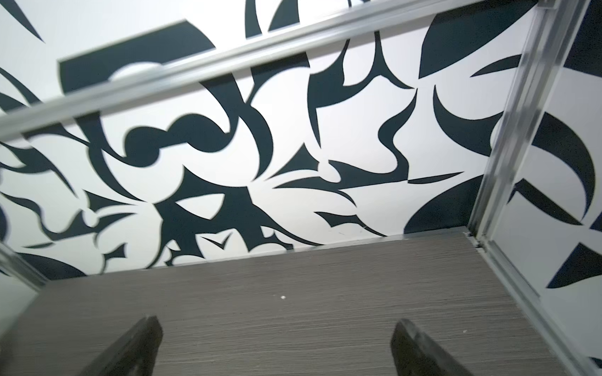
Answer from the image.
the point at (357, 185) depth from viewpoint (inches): 20
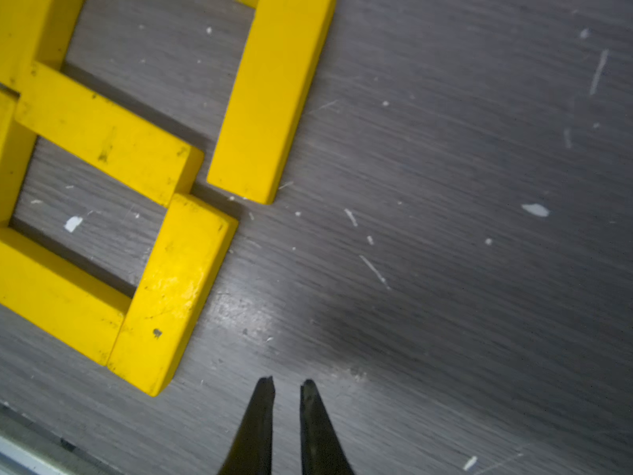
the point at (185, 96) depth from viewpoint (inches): 5
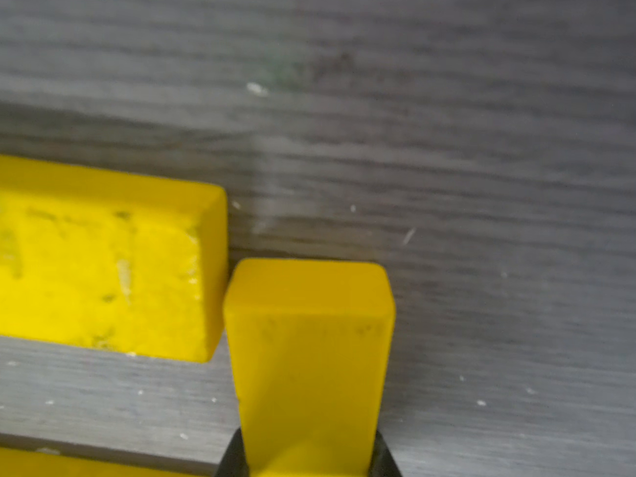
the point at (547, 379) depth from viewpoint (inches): 3
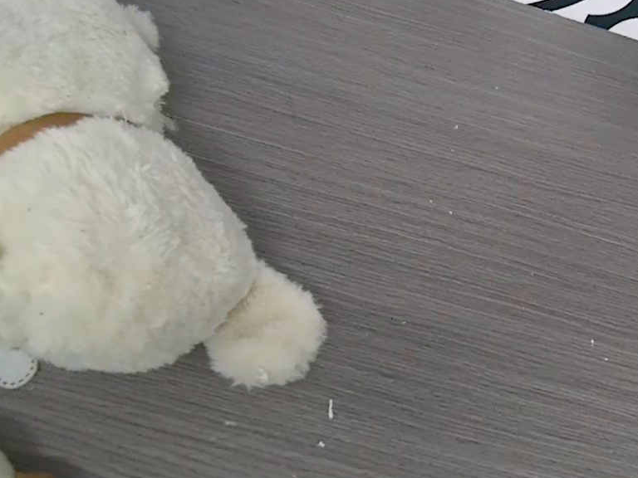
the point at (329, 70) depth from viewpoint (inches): 18
